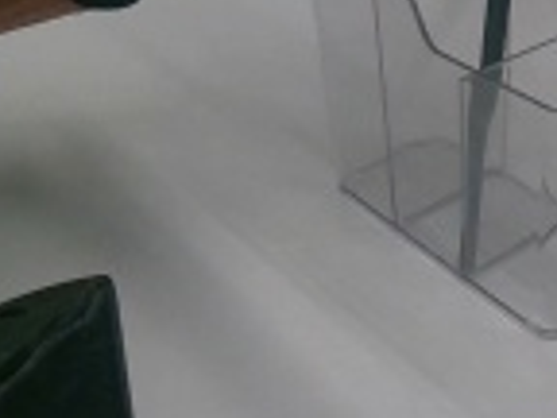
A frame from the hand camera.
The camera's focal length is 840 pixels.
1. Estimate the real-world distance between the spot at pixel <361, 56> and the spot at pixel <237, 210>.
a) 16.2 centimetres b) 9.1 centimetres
b
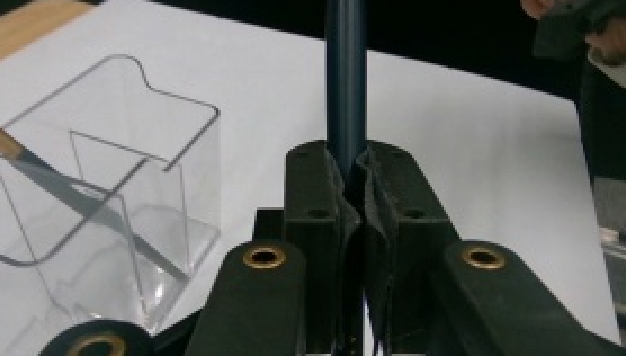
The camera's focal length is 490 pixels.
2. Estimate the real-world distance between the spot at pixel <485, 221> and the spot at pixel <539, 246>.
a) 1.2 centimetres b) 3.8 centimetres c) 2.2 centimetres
b
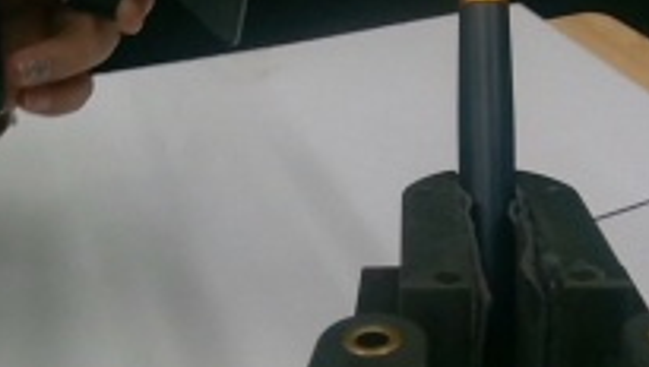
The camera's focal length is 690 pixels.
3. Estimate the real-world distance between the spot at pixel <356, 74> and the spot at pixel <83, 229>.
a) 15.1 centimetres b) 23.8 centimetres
b
